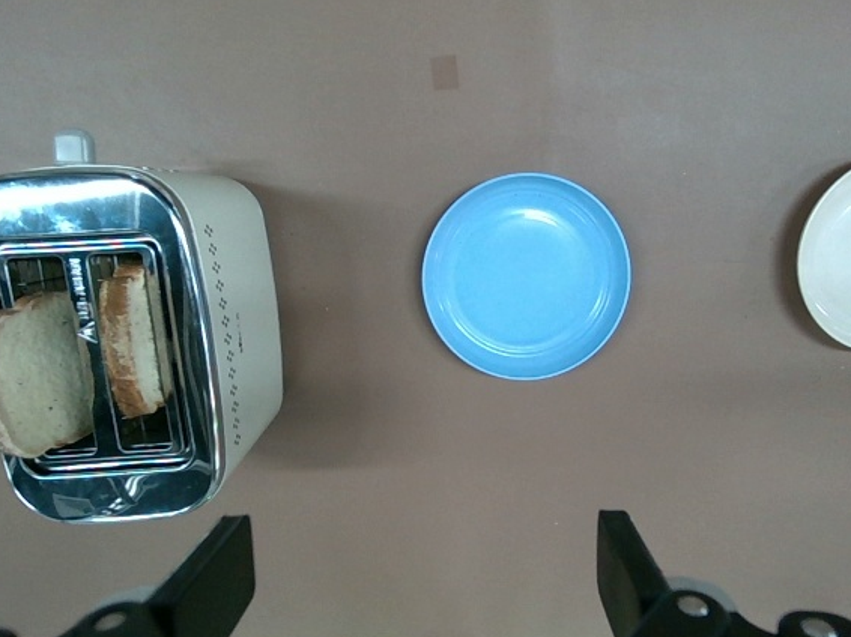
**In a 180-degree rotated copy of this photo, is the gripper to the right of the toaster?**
No

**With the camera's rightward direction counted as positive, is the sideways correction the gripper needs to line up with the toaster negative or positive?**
Negative

